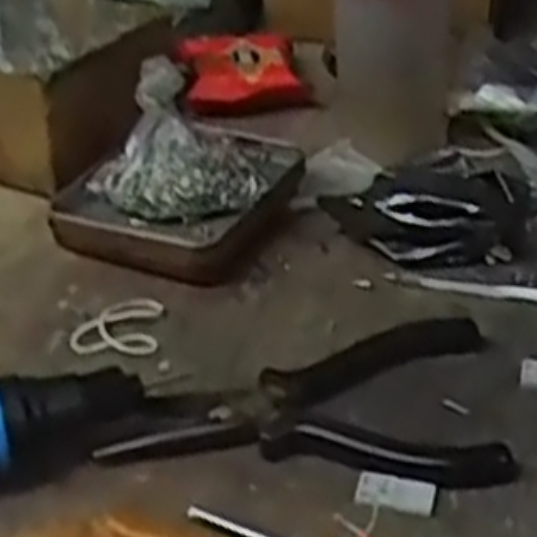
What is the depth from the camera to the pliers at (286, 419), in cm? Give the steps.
Opposite edges: (93, 452), (516, 476)
Actual size across the view: about 17.0 cm
Size in pixels = sqrt((516 - 93)^2 + (476 - 452)^2) = 424 px
Focal length: about 1150 px
Distance = focal length * actual size / size in pixels = 1150 * 17.0 / 424 = 46.1 cm
